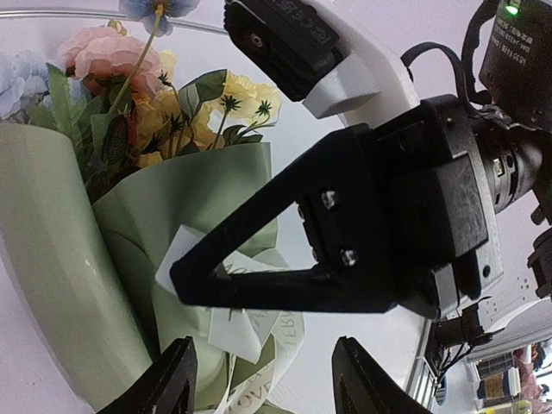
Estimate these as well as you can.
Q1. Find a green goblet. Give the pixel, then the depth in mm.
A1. Not found.

Q2. Depth check: is the paper at pixel 52,260 in front of pixel 492,348 from the camera's point of view?
A2. Yes.

